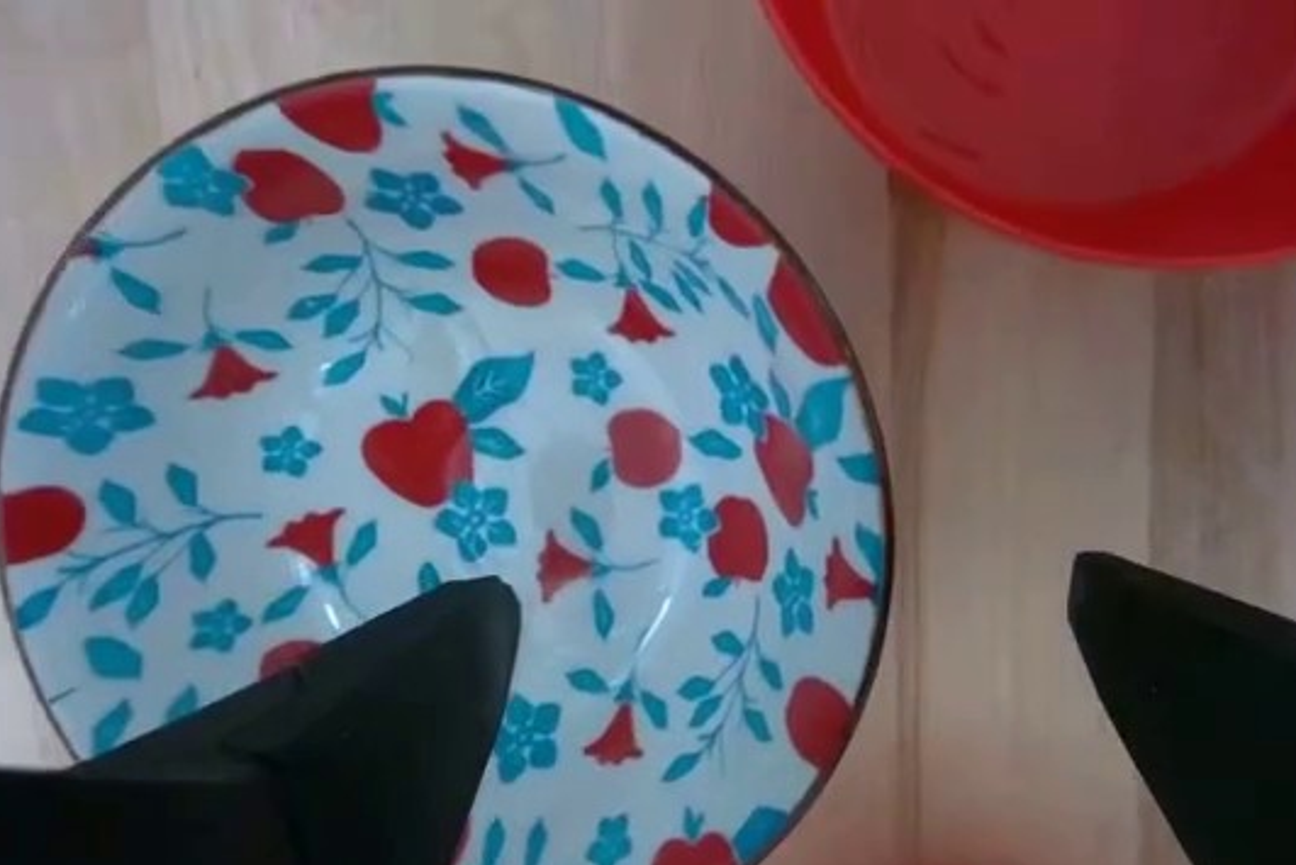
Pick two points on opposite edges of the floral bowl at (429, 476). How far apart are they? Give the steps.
Real size ≈ 11.4 cm
Edges: (25, 332), (884, 594)
Size in the image = √((884 - 25)² + (594 - 332)²) = 898 px
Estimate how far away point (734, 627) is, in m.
0.130
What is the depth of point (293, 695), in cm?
6.9
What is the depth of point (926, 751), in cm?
15.6
